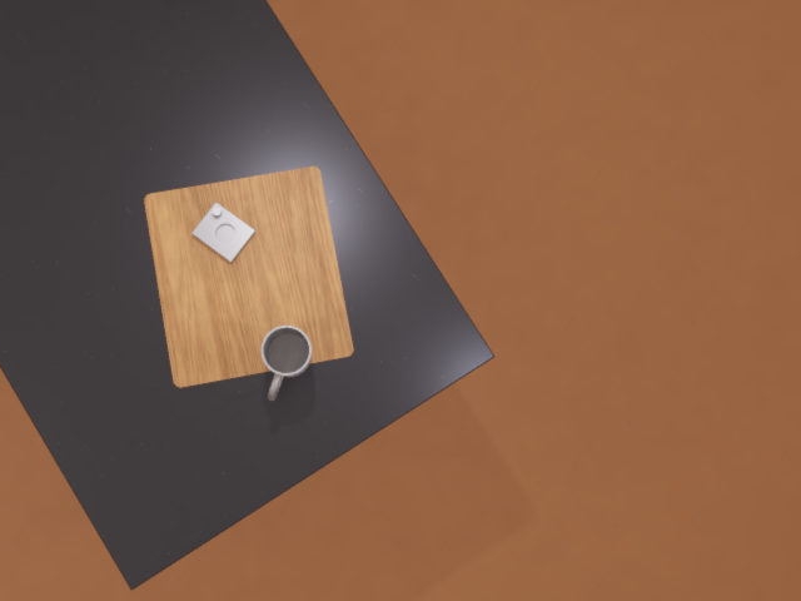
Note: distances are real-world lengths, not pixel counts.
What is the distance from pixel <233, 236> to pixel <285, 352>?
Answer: 0.19 m
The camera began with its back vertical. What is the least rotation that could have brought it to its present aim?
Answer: 81°
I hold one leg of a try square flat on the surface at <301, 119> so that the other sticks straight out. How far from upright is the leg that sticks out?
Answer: 0°
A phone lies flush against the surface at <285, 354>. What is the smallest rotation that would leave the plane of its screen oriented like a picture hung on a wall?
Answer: 90°
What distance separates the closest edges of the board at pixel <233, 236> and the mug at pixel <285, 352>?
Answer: 0.12 m
